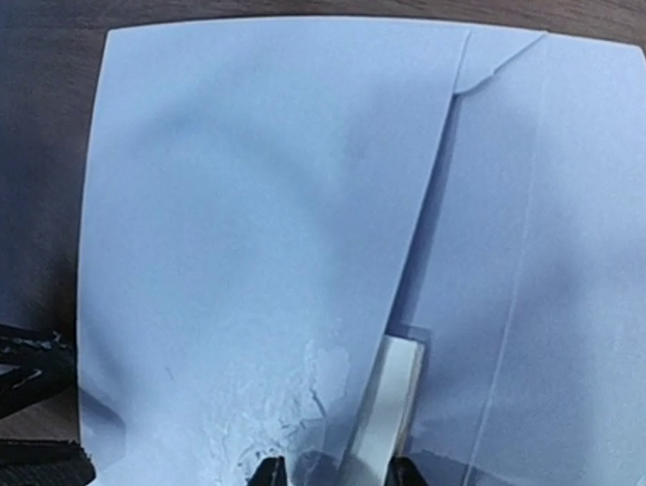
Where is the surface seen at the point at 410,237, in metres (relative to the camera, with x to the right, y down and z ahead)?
(0.017, -0.001, 0.090)

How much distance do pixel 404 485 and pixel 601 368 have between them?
4.3cm

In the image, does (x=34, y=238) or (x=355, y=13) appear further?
(x=34, y=238)

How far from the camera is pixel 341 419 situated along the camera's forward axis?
0.096 m

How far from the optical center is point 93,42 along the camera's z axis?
122 mm

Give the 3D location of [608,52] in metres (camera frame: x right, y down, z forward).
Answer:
(0.053, -0.035, 0.073)

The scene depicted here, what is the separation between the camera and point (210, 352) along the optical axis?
0.110m

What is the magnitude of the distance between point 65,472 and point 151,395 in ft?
0.105

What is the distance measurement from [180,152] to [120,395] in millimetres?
71

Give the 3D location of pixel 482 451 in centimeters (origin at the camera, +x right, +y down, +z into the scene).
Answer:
(3.2, 4.2, 8.7)

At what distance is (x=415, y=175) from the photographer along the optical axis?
0.292 feet

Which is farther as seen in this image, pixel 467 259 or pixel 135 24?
pixel 135 24

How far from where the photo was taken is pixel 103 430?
0.129 meters

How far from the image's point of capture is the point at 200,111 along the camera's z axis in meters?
0.106

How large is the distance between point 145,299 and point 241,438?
4.3cm

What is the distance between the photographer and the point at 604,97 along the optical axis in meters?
0.074

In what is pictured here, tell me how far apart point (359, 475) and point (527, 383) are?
0.134ft

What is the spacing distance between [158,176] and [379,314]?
0.207ft

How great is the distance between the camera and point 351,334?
0.312 ft

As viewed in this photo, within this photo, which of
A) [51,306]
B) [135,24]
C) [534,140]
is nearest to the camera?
[534,140]

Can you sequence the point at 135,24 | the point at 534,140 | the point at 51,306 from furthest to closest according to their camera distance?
the point at 51,306 > the point at 135,24 > the point at 534,140

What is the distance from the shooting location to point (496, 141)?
83 mm

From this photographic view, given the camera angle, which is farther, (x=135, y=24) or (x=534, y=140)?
(x=135, y=24)
